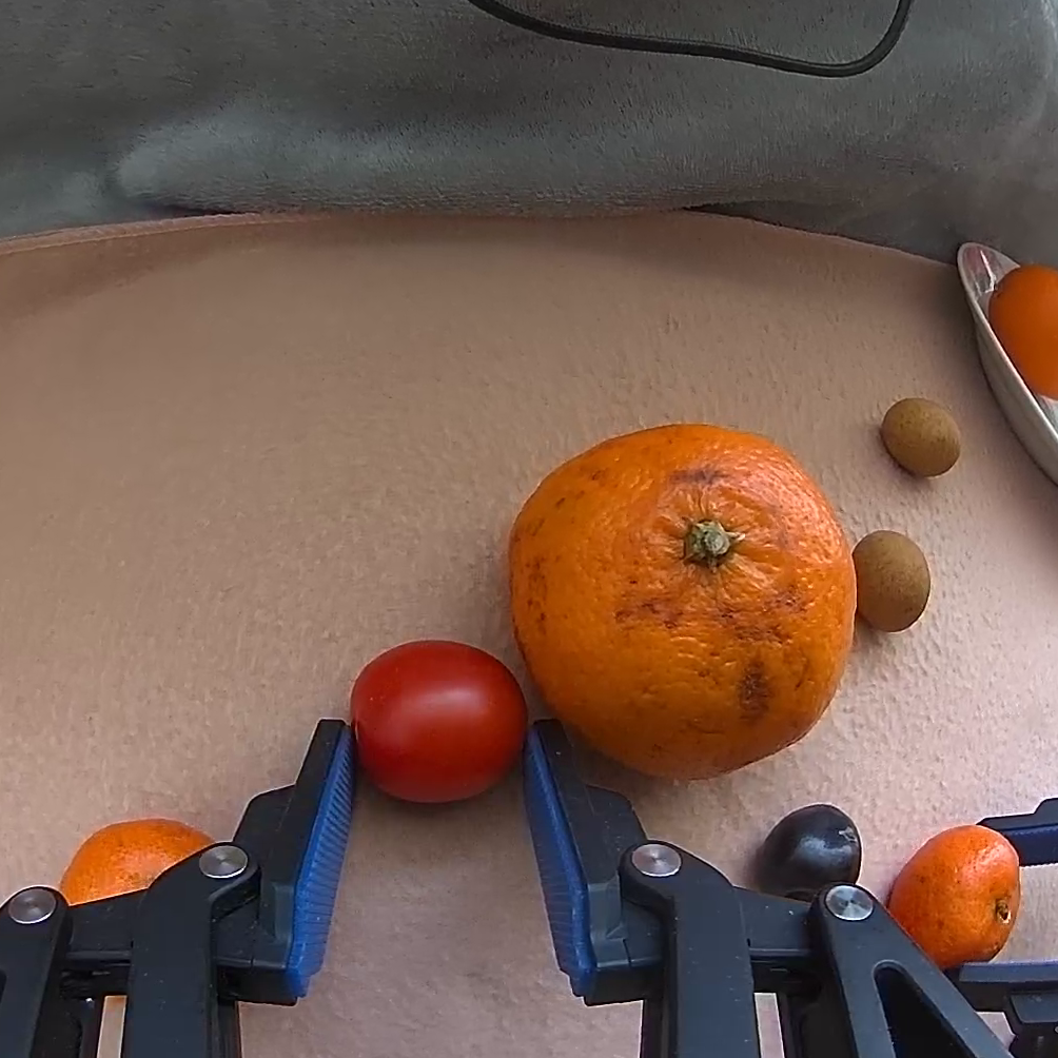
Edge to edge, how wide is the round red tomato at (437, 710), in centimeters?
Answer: Somewhere near 3.1 centimeters.
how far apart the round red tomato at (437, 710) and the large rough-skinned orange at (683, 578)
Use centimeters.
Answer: Around 4.6 centimeters, point to point.
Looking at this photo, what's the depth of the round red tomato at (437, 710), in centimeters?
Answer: It's 10.8 centimeters away.
